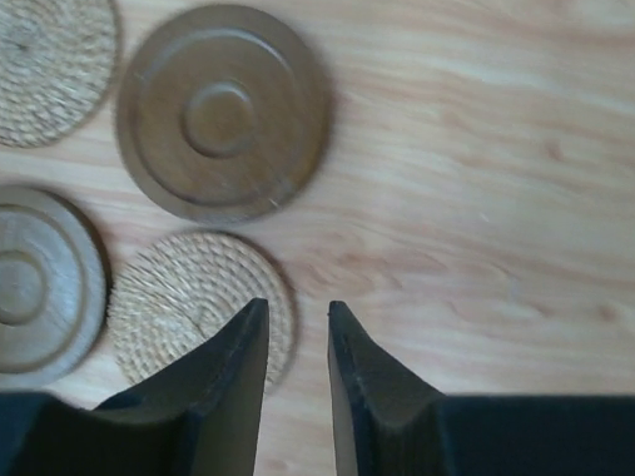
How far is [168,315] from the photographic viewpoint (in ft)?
0.849

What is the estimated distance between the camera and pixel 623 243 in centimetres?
23.3

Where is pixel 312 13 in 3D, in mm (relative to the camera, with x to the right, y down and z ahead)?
(-3, -114, 248)

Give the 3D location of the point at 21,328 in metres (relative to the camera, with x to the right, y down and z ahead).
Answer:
(-0.162, 0.050, 0.264)

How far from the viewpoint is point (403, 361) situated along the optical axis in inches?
9.68

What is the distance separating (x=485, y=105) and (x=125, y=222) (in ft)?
0.638

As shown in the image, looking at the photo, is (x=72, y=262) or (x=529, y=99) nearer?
(x=529, y=99)

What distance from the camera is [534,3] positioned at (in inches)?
9.30

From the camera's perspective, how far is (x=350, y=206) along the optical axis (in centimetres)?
24.7

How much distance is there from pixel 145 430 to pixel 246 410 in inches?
2.48

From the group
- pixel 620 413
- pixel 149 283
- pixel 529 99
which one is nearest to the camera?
pixel 620 413

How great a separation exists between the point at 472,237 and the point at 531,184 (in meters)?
0.038

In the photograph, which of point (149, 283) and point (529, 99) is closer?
point (529, 99)

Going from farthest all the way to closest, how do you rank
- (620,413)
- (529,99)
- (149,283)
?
(149,283) > (529,99) > (620,413)

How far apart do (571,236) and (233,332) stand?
190 mm

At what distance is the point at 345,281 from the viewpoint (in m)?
0.248

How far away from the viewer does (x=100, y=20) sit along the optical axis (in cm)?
25.9

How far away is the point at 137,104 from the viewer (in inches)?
9.79

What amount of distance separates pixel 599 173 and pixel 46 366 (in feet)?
0.993

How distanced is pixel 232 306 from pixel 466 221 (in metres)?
0.127

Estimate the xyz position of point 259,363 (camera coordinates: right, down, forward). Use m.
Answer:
(-0.015, 0.033, 0.126)

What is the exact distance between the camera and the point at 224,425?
8.0 centimetres

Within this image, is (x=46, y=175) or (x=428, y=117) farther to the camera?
(x=46, y=175)
